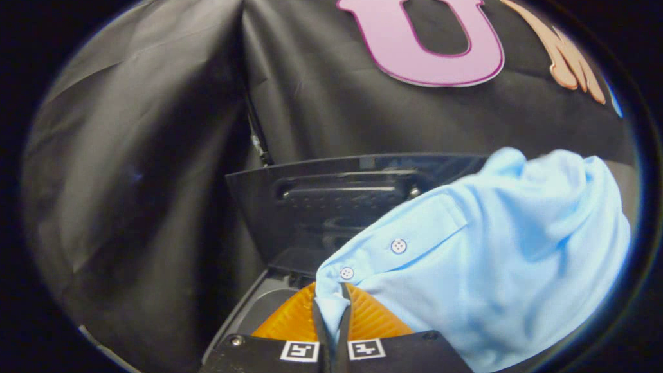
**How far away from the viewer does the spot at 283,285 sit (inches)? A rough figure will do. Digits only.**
12

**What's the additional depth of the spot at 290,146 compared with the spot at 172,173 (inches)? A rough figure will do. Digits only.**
6

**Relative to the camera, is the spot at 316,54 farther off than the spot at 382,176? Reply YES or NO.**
YES

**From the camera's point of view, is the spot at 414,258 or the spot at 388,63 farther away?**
spot at 388,63

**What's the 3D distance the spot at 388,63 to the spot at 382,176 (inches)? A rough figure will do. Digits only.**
12

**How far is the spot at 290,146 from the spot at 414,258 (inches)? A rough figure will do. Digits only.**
15

